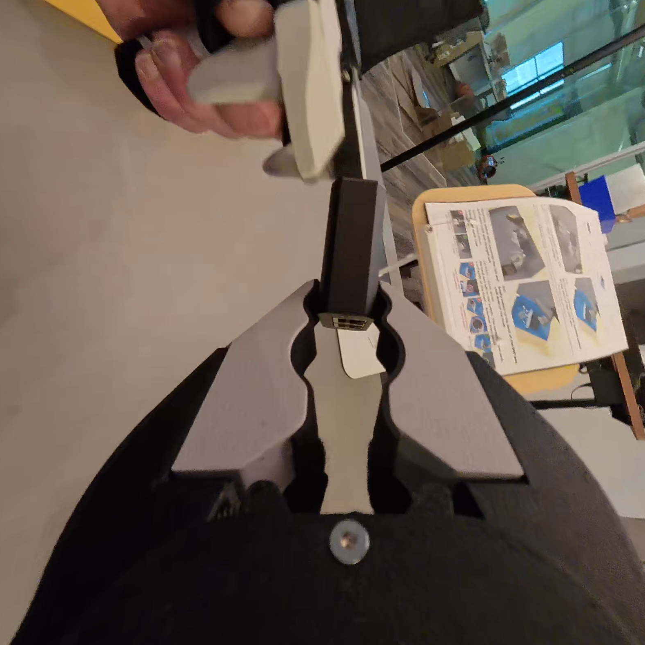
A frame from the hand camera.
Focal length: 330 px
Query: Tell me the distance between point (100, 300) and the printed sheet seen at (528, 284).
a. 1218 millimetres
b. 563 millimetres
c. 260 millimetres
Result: b
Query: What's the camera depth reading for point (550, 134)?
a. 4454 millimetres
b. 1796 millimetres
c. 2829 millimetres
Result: a
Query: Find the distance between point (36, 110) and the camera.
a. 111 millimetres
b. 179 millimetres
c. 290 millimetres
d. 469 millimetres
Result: c
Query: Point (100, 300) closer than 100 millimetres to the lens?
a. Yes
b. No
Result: b
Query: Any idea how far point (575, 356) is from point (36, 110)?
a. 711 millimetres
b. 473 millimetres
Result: a
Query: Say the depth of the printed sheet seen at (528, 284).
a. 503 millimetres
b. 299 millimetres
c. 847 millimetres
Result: a
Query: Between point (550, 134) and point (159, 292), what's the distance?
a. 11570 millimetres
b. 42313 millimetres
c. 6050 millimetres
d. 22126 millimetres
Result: c
